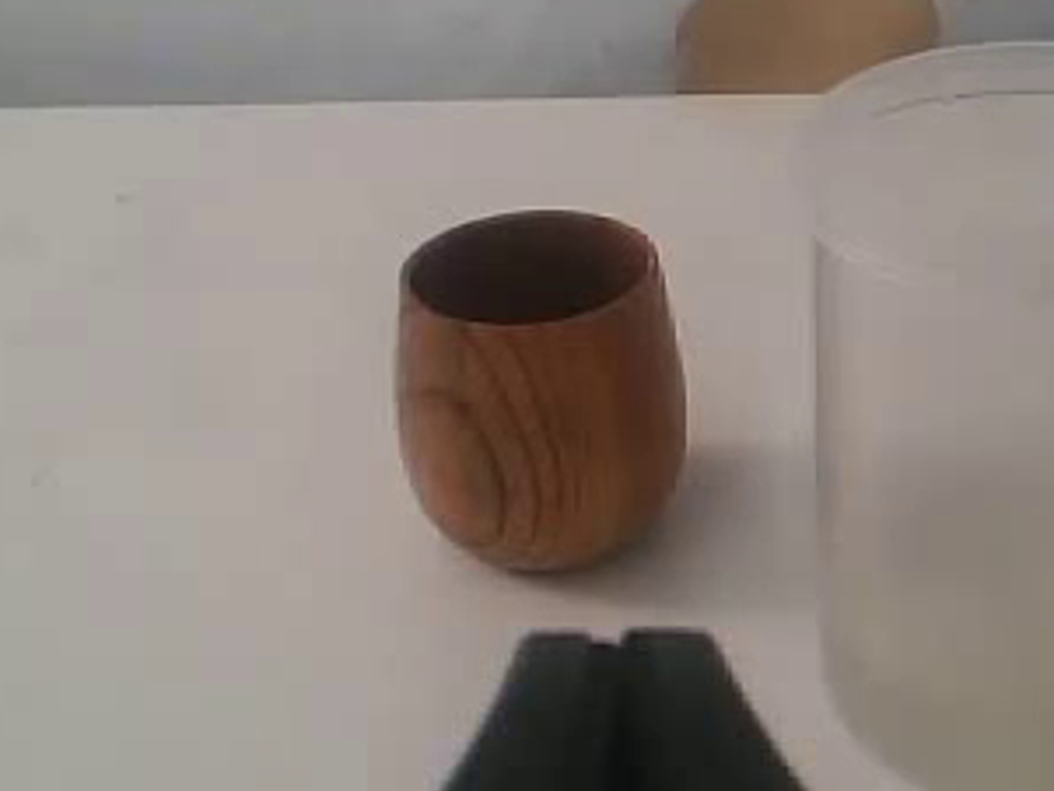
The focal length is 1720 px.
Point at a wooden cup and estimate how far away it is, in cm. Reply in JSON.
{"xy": [541, 379], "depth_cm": 40.3}
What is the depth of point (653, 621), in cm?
41.0
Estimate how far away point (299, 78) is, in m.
0.76
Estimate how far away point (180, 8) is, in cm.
74.2
